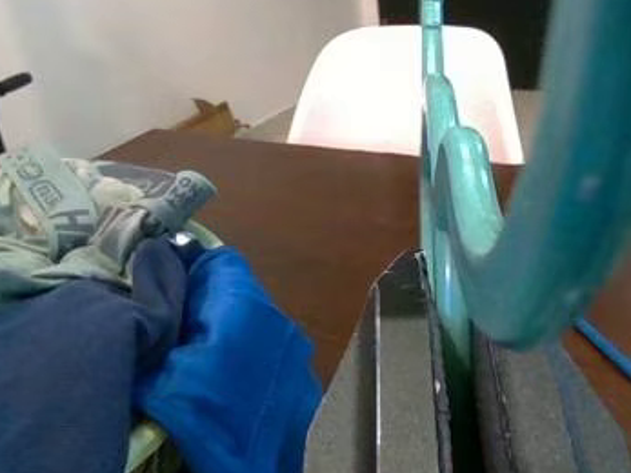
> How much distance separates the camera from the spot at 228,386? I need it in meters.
0.303 m.
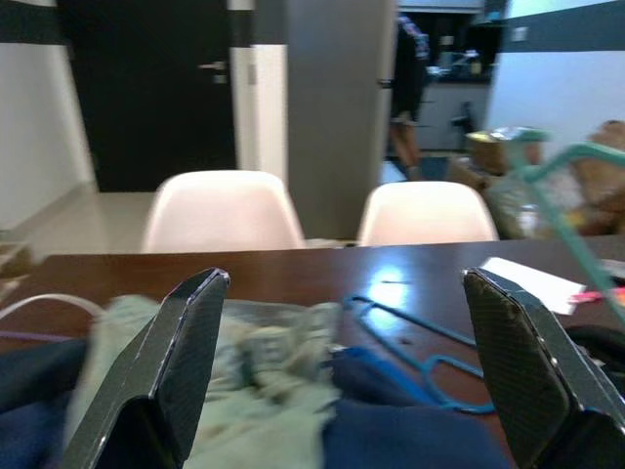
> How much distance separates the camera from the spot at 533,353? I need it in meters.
0.077 m.
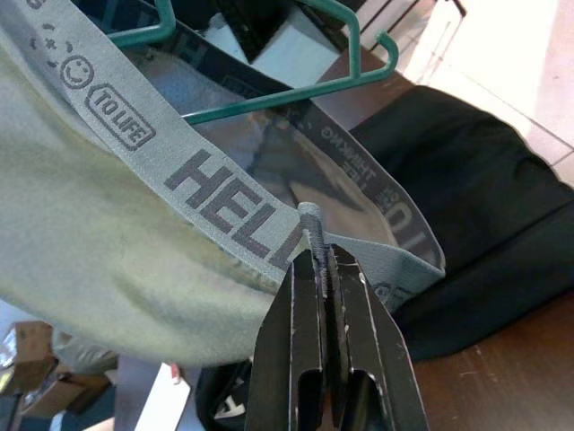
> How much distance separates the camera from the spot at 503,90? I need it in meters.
1.123 m.
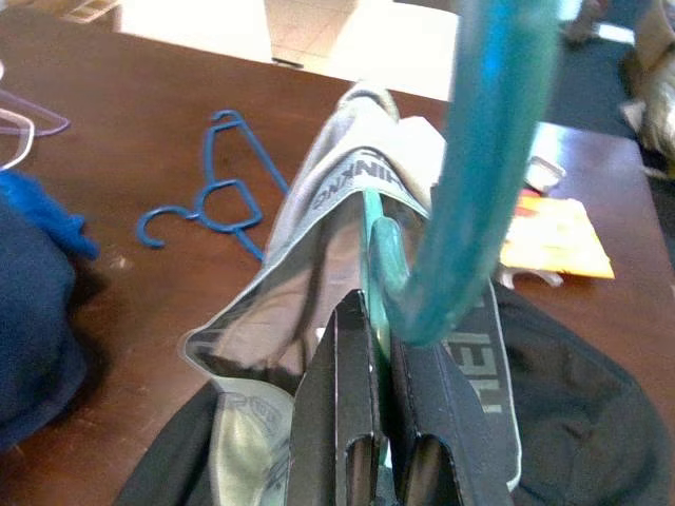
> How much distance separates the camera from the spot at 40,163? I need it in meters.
0.518 m.
